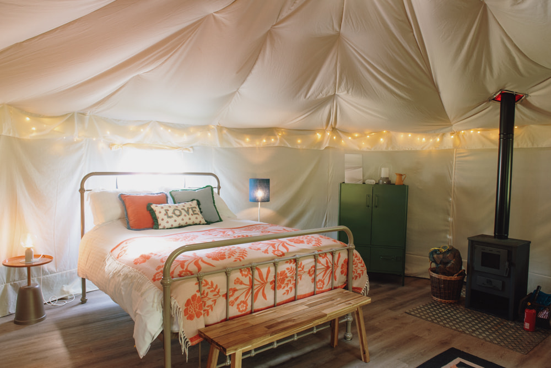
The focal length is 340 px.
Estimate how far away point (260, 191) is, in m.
4.383
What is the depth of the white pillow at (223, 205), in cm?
399.6
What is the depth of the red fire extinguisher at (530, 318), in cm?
292.6
